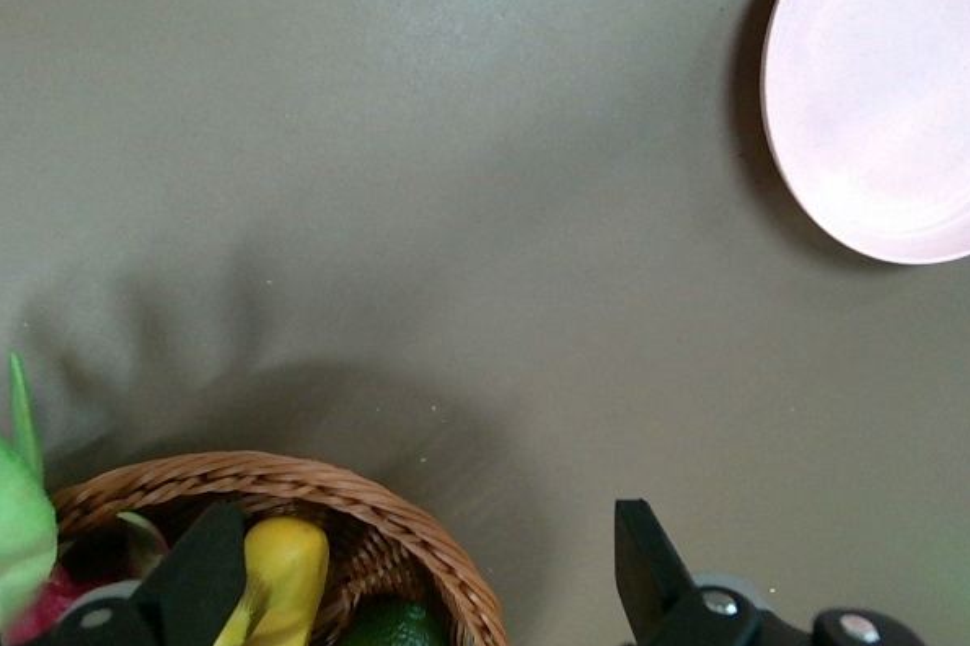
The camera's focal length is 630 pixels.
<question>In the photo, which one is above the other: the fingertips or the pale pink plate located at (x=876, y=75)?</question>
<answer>The pale pink plate located at (x=876, y=75)</answer>
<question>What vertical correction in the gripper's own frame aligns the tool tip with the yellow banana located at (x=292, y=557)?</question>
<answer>Down by 2 inches</answer>
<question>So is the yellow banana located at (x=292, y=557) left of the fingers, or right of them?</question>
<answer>Left</answer>
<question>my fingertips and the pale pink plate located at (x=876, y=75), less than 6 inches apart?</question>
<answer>No</answer>
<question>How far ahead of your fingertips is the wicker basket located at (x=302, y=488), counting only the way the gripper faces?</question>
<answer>3 inches</answer>
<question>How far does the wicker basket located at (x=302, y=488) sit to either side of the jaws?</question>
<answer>Left by 2 inches</answer>
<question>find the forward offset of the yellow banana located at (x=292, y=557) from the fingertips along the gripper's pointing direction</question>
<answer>3 inches</answer>
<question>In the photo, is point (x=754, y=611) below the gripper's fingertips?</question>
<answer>Yes</answer>
